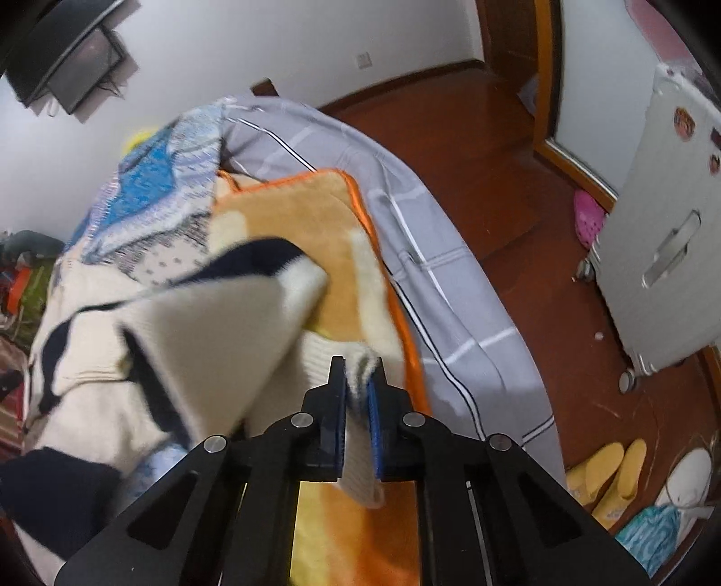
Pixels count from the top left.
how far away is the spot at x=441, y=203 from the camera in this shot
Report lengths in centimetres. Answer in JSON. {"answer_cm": 82}
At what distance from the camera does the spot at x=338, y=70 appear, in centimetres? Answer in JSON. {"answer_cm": 114}
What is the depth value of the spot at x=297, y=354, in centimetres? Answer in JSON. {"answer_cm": 16}
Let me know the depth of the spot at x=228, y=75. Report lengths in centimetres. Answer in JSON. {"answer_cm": 93}
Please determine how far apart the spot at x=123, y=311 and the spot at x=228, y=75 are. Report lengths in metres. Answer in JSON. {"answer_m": 1.49}
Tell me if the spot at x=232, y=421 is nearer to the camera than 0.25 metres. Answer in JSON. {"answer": true}
